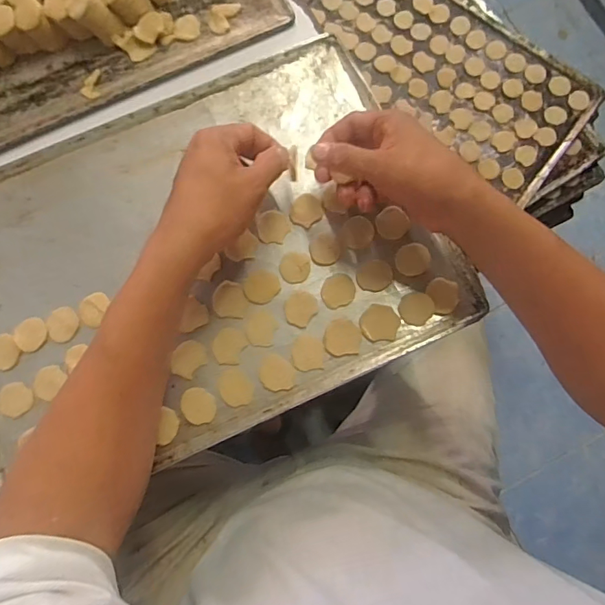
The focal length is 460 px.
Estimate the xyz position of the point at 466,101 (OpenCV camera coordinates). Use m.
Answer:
(0.240, -0.295, 0.674)

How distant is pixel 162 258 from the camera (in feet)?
1.092

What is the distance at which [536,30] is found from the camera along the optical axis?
145.7 centimetres

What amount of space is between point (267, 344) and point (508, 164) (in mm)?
477

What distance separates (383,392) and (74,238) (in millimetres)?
419

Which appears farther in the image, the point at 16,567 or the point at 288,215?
the point at 288,215

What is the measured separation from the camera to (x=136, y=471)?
13.18 inches

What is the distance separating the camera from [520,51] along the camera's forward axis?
69.1 cm

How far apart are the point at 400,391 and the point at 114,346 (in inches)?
15.87

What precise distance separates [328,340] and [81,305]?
233mm

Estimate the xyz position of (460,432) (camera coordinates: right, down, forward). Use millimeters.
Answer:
(195, 161, 568)

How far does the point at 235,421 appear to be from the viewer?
397 millimetres

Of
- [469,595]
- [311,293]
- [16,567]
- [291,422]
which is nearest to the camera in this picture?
[16,567]

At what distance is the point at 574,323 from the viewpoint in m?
0.353

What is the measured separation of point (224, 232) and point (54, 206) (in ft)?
0.685

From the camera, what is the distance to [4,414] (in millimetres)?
403

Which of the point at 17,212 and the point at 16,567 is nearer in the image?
the point at 16,567

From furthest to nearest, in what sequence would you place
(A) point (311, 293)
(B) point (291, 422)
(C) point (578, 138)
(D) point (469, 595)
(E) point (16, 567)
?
(B) point (291, 422) → (C) point (578, 138) → (A) point (311, 293) → (D) point (469, 595) → (E) point (16, 567)

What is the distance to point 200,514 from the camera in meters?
0.522

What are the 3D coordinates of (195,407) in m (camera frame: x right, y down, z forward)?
(-0.094, 0.092, 0.404)

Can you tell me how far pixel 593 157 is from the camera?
26.35 inches

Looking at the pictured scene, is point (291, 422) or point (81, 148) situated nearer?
point (81, 148)

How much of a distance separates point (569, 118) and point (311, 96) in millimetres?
434
